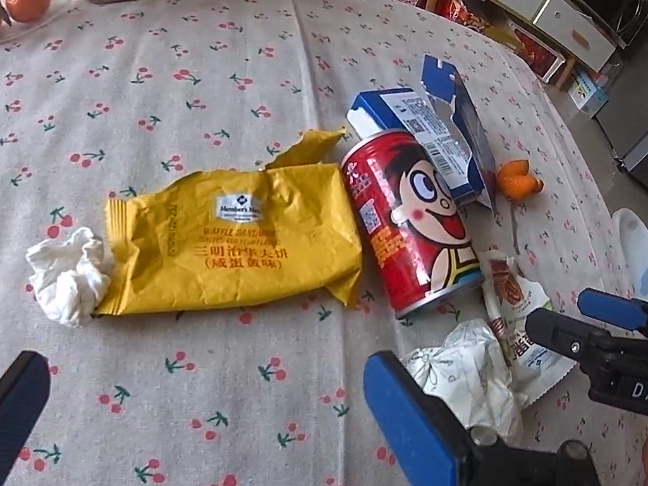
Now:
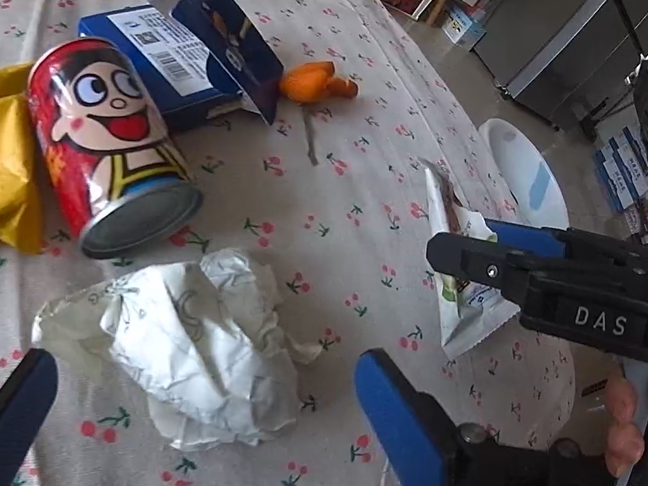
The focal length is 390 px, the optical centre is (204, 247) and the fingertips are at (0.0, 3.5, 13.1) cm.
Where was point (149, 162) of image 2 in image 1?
[469, 258]
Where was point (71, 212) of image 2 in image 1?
[399, 283]
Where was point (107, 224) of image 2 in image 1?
[434, 299]
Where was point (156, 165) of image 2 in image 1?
[472, 261]
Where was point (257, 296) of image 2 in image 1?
[502, 360]
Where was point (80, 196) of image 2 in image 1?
[408, 271]
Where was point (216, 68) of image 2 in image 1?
[473, 168]
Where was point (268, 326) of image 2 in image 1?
[509, 381]
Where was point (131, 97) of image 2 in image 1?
[449, 198]
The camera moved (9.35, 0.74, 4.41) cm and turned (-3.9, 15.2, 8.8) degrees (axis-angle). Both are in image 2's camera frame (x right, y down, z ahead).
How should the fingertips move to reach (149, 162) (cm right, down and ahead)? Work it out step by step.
Same point in image 1: (469, 258)
Lens distortion: too large to triangulate
Depth ≈ 12.7 cm
Right of the camera = (x - centre x) * depth / focal length = (149 - 204) * 12.7 / 390 = -1.8 cm
Down from the camera = (y - centre y) * depth / focal length = (162 - 247) * 12.7 / 390 = -2.8 cm
Offset = (right, down, depth) - fingertips = (-1.8, -2.8, 12.7) - (0.0, 3.5, 13.1) = (-1.8, -6.3, -0.4) cm
Between the fingers? no
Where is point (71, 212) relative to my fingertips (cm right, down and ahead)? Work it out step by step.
Same point in image 1: (399, 283)
Lens distortion: too large to triangulate
Depth ≈ 13.1 cm
Right of the camera ≈ -4.7 cm
Down from the camera ≈ -1.2 cm
Offset = (right, down, depth) - fingertips = (-4.7, -1.2, 13.1) - (0.0, 3.5, 13.1) = (-4.7, -4.7, 0.0) cm
Between the fingers? no
